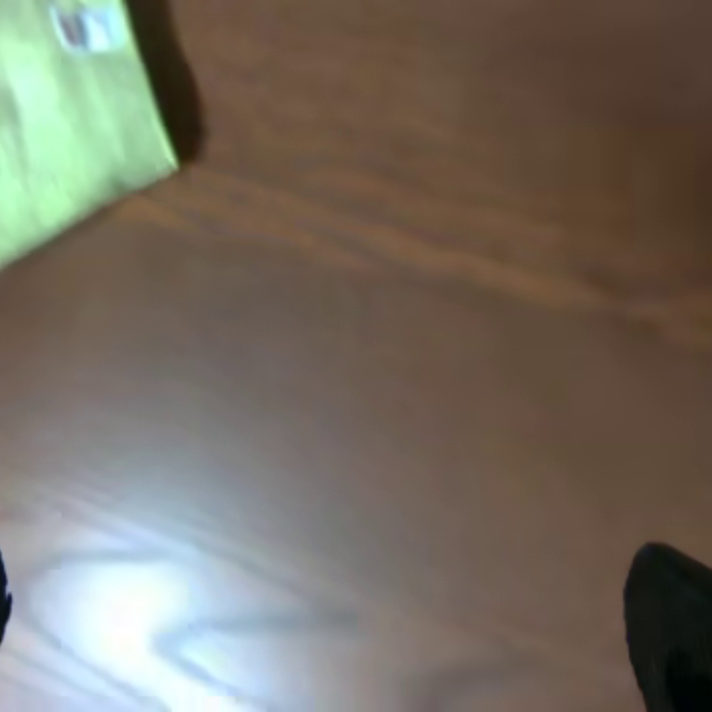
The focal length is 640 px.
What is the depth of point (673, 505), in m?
0.315
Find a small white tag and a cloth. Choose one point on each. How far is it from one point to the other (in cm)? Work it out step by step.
Small white tag: pixel (91, 30), depth ~ 34.1 cm
Cloth: pixel (12, 88), depth ~ 35.0 cm
Offset across the image ~ 5.4 cm
Depth offset = 35.0 - 34.1 = 0.9 cm
Straight-line distance = sqrt(offset across the image**2 + depth offset**2) = sqrt(5.4**2 + 0.9**2) = 5.5 cm
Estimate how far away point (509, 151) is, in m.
0.343
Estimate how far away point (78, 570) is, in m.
0.358
